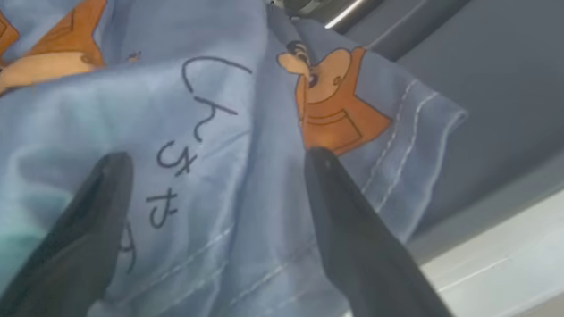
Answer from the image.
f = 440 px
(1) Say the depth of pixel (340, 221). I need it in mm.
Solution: 83
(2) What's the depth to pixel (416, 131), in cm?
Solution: 11.4
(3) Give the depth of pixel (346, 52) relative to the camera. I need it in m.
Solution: 0.134
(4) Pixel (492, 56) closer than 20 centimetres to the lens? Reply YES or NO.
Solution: YES.
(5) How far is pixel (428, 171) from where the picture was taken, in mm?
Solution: 111
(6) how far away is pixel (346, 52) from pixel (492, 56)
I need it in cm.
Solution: 4.0
